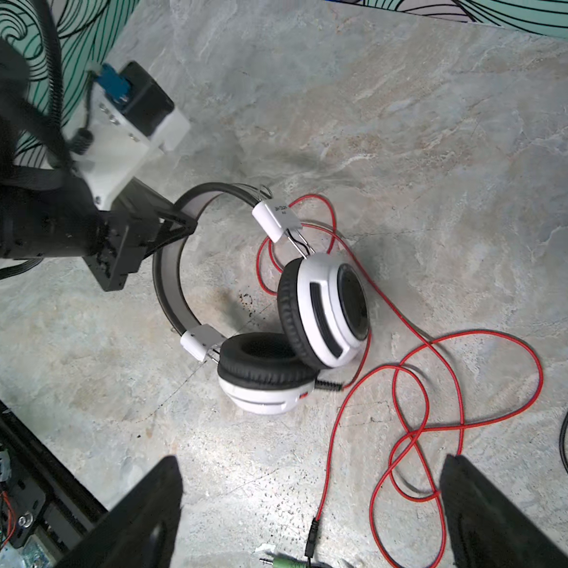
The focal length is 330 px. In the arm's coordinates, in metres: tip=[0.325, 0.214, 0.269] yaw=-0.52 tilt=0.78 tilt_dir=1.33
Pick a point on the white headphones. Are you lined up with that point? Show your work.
White headphones: pixel (270, 365)
Spot straight below the gripper: (372, 409)
Offset right in the image ≈ -0.077 m
Offset up in the image ≈ 0.039 m
Image right, in the arm's axes = (cos(yaw), sin(yaw)) = (cos(-0.52), sin(-0.52)) = (0.868, -0.497)
Image up, in the arm's axes = (-sin(yaw), cos(yaw)) = (0.497, 0.868)
Move = offset right · image right + offset up · image up = -0.077 · (0.868, -0.497) + 0.039 · (0.497, 0.868) = (-0.047, 0.072) m
Target = tip + move = (0.325, 0.214) + (-0.047, 0.072) = (0.278, 0.286) m
Distance to move = √((-0.047)² + 0.072²) = 0.086 m
Lined up (within 0.02 m)? 0.086 ≥ 0.02, so no
